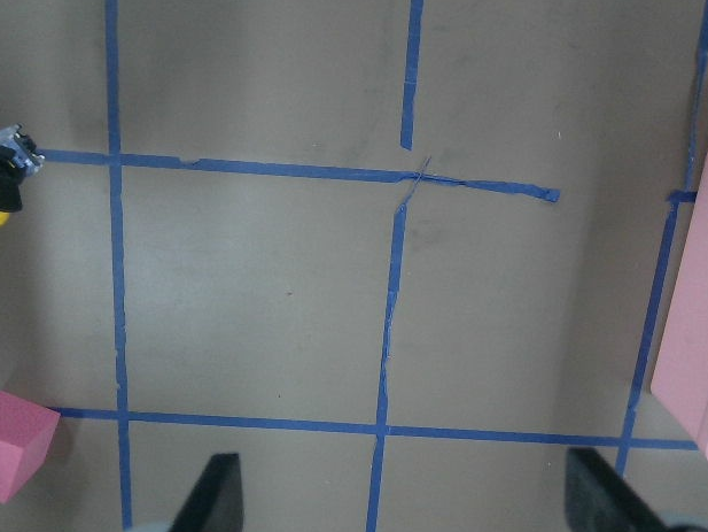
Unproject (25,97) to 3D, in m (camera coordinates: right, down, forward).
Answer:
(-0.268, -0.138, 0.436)

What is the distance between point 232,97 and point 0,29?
189mm

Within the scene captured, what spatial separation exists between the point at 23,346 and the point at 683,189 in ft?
1.965

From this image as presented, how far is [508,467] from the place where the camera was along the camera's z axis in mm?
512

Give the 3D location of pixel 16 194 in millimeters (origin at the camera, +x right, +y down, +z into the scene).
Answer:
(-225, -47, 356)

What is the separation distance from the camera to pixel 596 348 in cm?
48.5

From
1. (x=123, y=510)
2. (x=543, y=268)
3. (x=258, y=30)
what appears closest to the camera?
(x=258, y=30)

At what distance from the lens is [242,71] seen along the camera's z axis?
432 millimetres

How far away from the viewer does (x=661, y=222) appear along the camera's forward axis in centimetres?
45.9

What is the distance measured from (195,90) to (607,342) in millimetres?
421

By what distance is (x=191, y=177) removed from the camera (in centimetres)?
45.1

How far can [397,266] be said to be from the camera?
0.467 meters

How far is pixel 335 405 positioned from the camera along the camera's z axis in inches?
19.55

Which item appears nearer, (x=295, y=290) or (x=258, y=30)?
(x=258, y=30)

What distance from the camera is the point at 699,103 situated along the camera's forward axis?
0.437 metres

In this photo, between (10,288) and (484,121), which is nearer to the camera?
(484,121)

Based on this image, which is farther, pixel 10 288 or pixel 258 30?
pixel 10 288

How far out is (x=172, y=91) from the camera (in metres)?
0.435

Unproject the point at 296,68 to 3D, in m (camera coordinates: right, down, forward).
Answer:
(-0.046, -0.159, 0.431)

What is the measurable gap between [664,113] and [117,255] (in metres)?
0.479

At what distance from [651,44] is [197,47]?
1.194 ft

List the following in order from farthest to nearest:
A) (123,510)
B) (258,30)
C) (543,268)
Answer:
(123,510) → (543,268) → (258,30)

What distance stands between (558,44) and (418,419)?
1.138 ft
